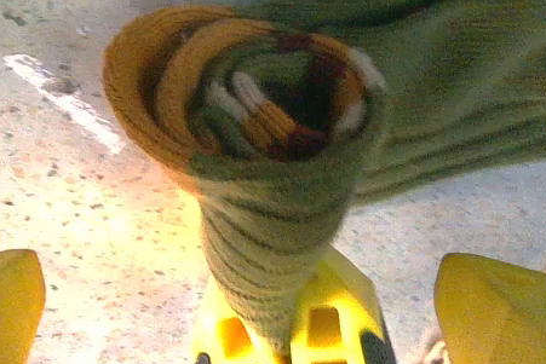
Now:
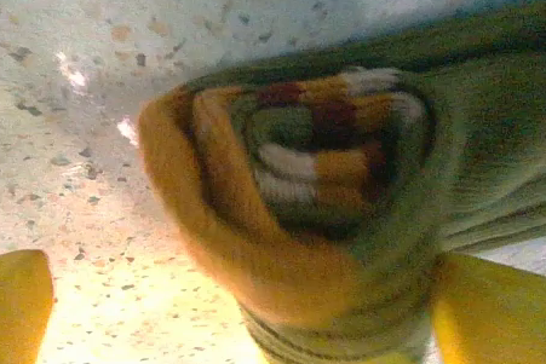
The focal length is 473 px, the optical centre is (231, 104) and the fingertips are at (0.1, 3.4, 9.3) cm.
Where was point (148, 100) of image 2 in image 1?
[123, 17]
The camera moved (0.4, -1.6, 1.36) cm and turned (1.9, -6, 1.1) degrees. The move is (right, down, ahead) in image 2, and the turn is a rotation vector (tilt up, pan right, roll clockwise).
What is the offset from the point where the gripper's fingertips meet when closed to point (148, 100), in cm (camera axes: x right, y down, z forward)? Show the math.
Same point in image 1: (123, 17)
Lens distortion: small
With the camera's turn undone = (123, 17) rotated by (-1.9, 6, -1.1) degrees = (173, 36)
Parallax in y = 36 − 100 = -64 px
Pixels from centre = 36 − 104 = -68 px
Depth = (focal length × move down − pixels from centre × move ahead) ÷ parallax = (473 × (-1.6) − (-68) × 1.36) ÷ (-64) = (-756.8 − (-92.48)) ÷ (-64) = -664.32 ÷ (-64) = 10.4 cm
Right of the camera = (x − centre x) × depth ÷ focal length = (148 − 231) × 10.4 ÷ 473 = -1.8 cm
Down from the camera = (y − centre y) × depth ÷ focal length = (100 − 104) × 10.4 ÷ 473 = -0.1 cm
From the fingertips = (right, down, depth) − fingertips = (-1.8, -0.1, 10.4) − (0.1, 3.4, 9.3) = (-1.9, -3.5, 1.1) cm
Between the fingers? no
